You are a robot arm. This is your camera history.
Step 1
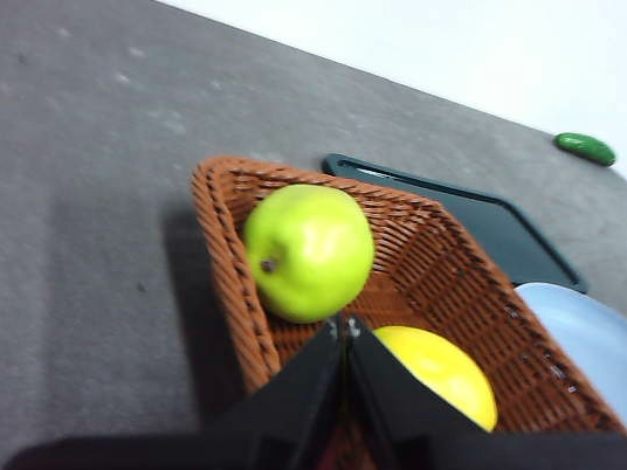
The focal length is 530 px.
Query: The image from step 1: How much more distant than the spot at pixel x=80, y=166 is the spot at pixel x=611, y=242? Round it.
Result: about 0.35 m
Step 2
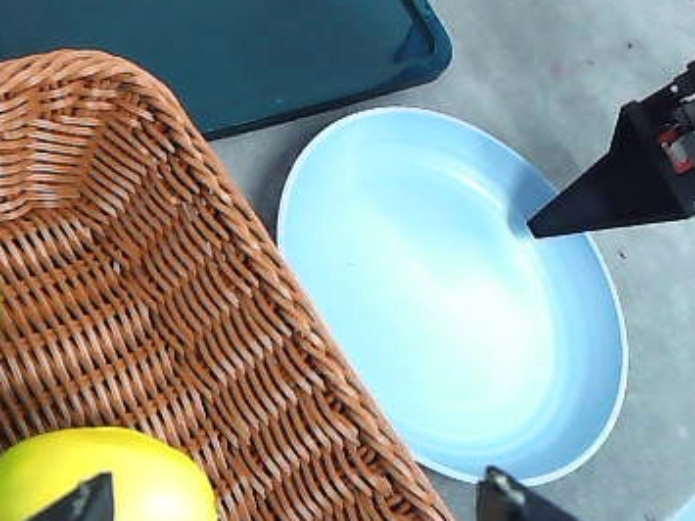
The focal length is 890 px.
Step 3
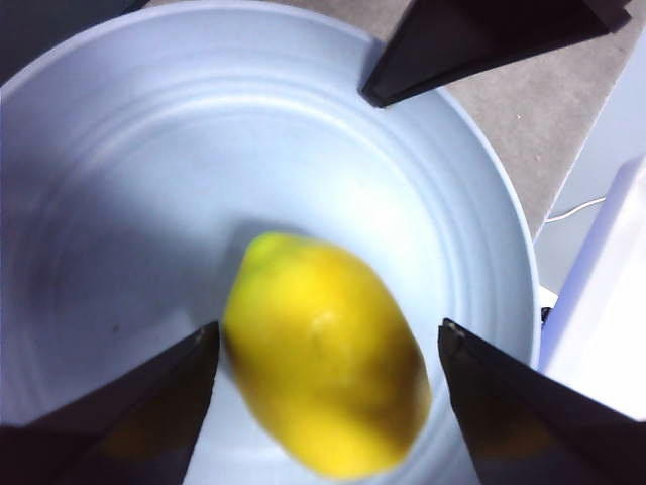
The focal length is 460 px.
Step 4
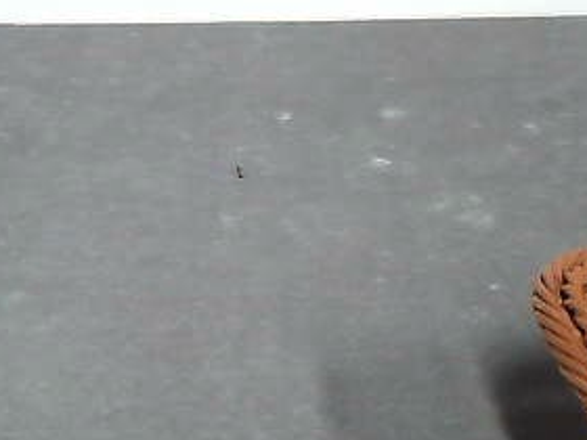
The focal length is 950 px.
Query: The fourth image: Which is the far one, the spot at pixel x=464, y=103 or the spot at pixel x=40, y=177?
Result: the spot at pixel x=464, y=103
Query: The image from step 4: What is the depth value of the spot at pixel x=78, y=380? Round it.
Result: about 0.35 m
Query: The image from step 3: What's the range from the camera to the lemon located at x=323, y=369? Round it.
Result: about 0.12 m
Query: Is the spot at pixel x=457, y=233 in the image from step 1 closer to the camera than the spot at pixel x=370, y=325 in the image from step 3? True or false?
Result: false
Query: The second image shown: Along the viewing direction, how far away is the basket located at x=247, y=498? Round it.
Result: about 0.34 m
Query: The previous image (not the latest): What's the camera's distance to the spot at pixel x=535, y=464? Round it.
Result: about 0.08 m
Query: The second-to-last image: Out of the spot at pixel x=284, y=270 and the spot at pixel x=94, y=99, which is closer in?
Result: the spot at pixel x=284, y=270
